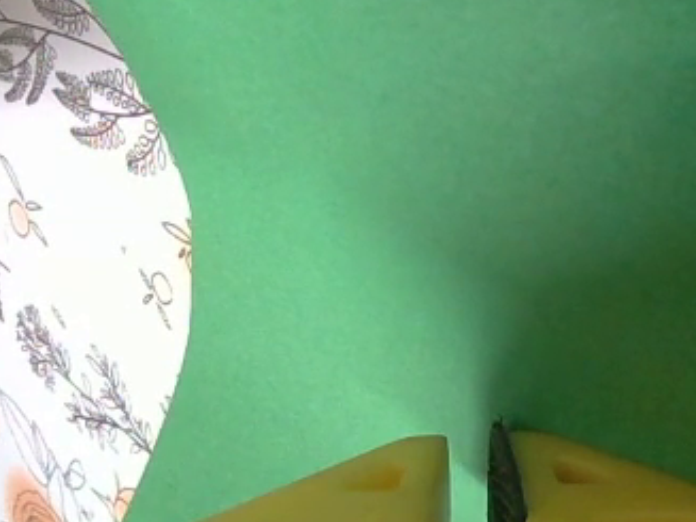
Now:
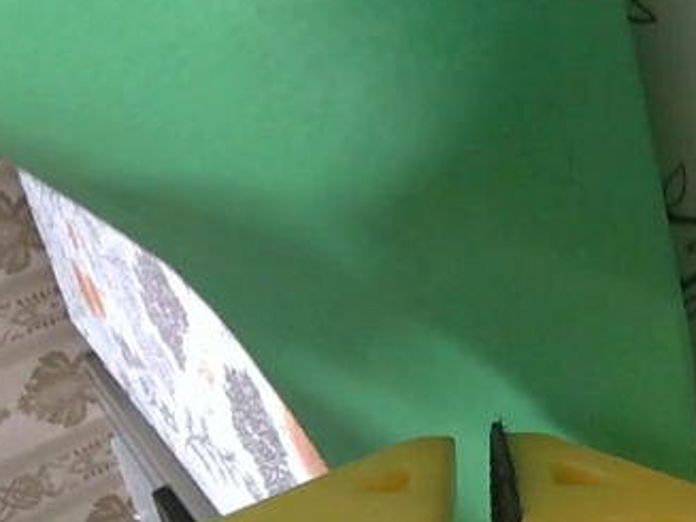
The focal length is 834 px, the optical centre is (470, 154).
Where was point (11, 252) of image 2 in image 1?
out of view
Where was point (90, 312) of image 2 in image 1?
out of view
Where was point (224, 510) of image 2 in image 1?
out of view
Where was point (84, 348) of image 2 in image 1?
out of view
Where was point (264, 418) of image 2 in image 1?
out of view
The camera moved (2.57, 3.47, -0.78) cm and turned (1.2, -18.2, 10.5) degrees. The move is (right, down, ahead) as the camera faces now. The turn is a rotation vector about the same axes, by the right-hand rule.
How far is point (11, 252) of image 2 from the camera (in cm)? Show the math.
Match in image 1: out of view, so can't triangulate
Depth ≈ 65.4 cm
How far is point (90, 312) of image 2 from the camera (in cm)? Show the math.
Match in image 1: out of view, so can't triangulate
Depth ≈ 53.2 cm
